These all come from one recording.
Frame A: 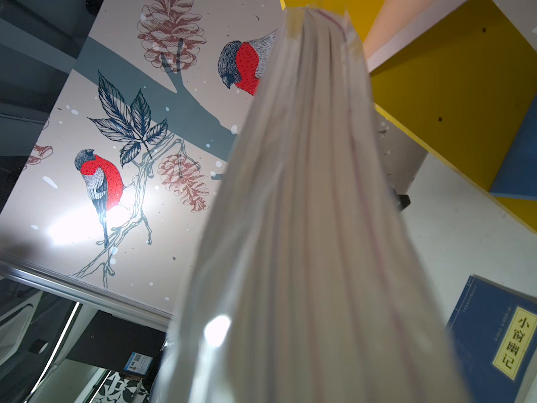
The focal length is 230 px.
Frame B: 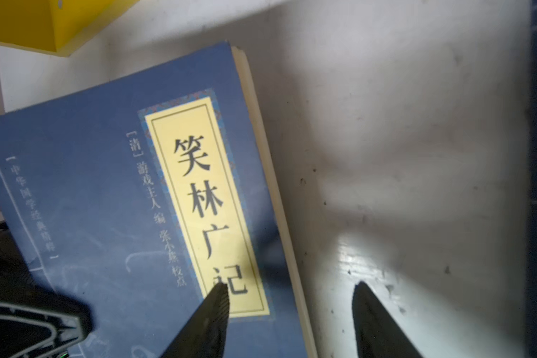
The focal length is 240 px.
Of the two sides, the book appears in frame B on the left.
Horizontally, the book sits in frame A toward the right.
